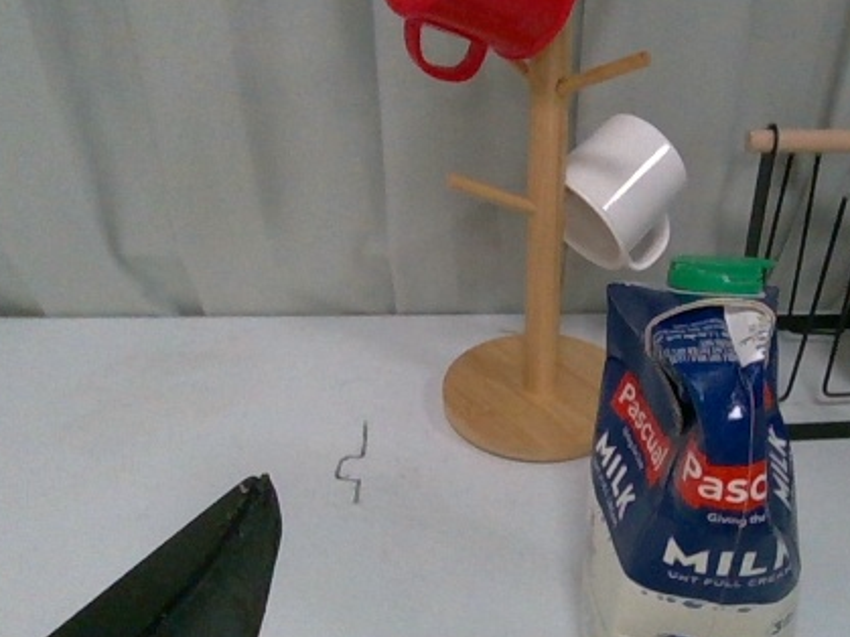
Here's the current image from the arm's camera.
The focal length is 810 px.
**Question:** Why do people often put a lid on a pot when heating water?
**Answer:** To keep heat in so it boils faster.

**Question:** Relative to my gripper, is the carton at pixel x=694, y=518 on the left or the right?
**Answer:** Right

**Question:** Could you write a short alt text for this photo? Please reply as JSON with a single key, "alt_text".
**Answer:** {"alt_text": "A wooden mug tree holding a red mug and a white mug, with a blue and white milk carton on a white surface in front of a pale curtain."}

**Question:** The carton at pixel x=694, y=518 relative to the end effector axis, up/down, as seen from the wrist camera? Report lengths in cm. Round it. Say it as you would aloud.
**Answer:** Down: ten centimetres

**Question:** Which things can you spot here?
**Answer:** I can see a red mug, a white mug, a wooden mug stand, a Pascual milk carton with a green cap, part of a black wire rack, a pale curtain and a dark gripper finger.

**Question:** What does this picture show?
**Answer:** It shows a white tabletop with a wooden stand holding two mugs, a milk carton to the right, part of a black wire rack behind it, and a dark gripper finger at the lower left.

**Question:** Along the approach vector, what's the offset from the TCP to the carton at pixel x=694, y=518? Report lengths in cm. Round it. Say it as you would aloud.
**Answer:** Ten centimetres

